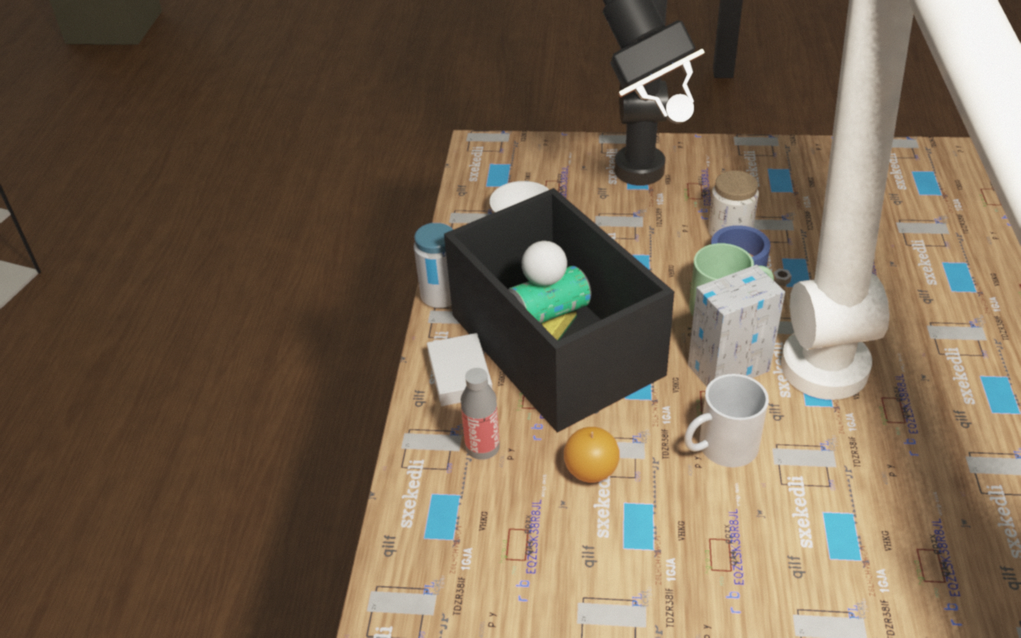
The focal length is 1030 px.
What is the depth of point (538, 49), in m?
3.545
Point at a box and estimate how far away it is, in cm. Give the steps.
Location: (455, 365)
Edges: (433, 375), (485, 362)
Size in the image = sqrt((485 - 433)^2 + (375 - 362)^2) = 54 px
True size ≈ 8.0 cm
Distance = focal length * true size / size in the image = 1030 * 8.0 / 54 = 152.6 cm
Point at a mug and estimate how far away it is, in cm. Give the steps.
Location: (727, 431)
Edges: (712, 461), (752, 379)
Size in the image = sqrt((752 - 712)^2 + (461 - 379)^2) = 91 px
True size ≈ 12.5 cm
Distance = focal length * true size / size in the image = 1030 * 12.5 / 91 = 141.5 cm
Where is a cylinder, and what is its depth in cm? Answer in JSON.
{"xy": [679, 108], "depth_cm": 146.5}
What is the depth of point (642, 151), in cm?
187.4
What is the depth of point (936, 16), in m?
1.027
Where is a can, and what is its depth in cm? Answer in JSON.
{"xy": [555, 295], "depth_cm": 154.8}
